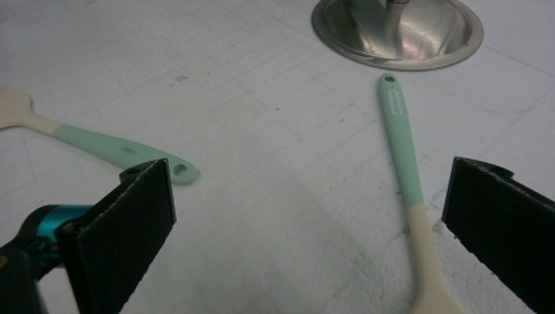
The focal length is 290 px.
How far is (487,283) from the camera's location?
0.404 ft

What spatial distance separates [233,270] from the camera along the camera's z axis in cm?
13.3

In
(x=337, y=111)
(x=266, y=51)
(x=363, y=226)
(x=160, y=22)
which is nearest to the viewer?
(x=363, y=226)

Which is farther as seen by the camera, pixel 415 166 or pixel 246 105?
pixel 246 105

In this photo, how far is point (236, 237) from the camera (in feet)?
0.466

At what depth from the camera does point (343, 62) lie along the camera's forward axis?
0.735 feet

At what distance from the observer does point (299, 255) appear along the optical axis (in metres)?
0.135

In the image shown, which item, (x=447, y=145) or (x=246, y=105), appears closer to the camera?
(x=447, y=145)

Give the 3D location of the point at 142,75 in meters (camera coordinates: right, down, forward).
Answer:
(-0.109, -0.065, 0.227)

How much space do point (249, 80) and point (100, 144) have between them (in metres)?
0.110

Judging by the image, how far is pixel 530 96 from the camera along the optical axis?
0.628 feet

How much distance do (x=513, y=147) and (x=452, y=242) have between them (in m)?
0.080

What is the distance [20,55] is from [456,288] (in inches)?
14.31

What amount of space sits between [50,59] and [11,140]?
9.6 centimetres

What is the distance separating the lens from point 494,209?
0.068m

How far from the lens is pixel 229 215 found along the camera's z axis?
149 mm

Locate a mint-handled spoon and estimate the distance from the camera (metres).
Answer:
(401, 149), 0.164 metres

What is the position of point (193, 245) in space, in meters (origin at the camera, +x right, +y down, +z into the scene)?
(-0.042, 0.044, 0.141)
